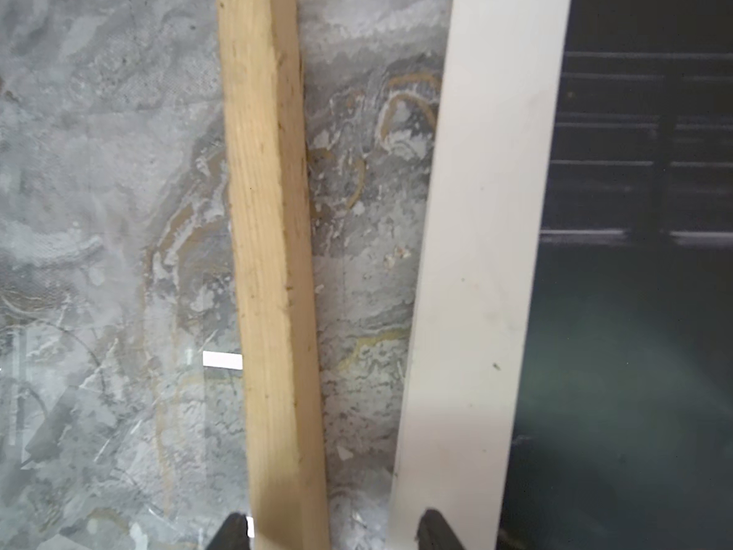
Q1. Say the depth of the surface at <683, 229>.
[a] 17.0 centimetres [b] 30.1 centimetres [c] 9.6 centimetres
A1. [c] 9.6 centimetres

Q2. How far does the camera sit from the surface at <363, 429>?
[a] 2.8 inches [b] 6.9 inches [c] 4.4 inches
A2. [c] 4.4 inches

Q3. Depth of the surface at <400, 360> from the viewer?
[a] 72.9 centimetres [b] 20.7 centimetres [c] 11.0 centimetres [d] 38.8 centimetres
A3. [c] 11.0 centimetres

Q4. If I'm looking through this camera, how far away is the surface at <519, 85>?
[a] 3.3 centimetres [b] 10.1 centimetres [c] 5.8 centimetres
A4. [b] 10.1 centimetres

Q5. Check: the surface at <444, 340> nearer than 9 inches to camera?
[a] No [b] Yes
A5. [b] Yes

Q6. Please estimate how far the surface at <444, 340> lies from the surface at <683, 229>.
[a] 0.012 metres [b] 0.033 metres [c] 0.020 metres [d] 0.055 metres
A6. [d] 0.055 metres

